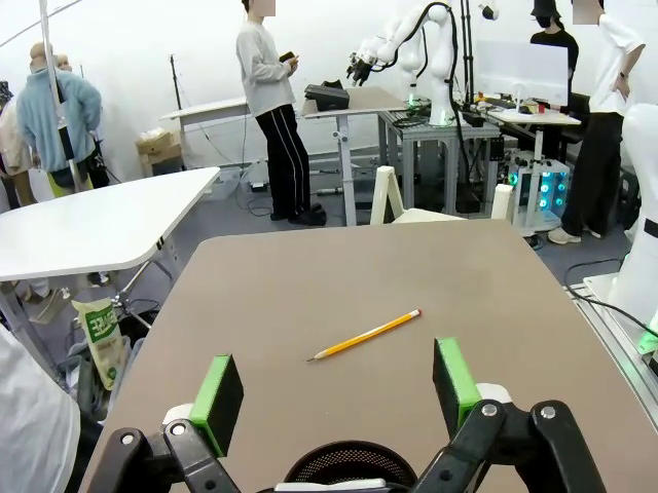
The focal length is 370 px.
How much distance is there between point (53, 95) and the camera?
47.29 inches

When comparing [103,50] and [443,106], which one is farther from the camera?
[103,50]

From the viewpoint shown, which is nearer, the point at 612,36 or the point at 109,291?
the point at 612,36

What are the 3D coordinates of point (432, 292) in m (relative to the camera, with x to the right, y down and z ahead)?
(0.139, 0.050, 0.504)

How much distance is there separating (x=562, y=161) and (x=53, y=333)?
12.969 ft

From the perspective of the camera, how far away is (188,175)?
110.0 centimetres

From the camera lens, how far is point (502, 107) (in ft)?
7.247

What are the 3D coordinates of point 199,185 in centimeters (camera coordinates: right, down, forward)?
(-37.5, -20.1, 100.0)

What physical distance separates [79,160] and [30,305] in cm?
114.1

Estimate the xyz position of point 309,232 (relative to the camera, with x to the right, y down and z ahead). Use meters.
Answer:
(-0.041, -0.043, 0.685)

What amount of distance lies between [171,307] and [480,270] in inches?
18.50

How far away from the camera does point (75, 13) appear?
2.821m

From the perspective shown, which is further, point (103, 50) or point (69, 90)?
point (103, 50)

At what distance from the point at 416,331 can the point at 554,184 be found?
249.6 cm

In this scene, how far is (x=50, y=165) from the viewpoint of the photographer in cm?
187.1

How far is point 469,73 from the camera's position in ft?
7.374

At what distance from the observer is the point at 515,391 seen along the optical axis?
1.123 feet

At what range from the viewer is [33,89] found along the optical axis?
5.124ft

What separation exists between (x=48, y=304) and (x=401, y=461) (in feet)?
8.950

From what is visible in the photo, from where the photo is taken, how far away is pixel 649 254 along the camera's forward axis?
0.484 m

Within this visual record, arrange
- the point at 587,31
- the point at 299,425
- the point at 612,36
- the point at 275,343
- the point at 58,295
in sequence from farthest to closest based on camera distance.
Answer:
the point at 587,31 → the point at 58,295 → the point at 612,36 → the point at 275,343 → the point at 299,425

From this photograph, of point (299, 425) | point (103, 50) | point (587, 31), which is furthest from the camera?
point (103, 50)

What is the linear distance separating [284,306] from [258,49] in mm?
1975
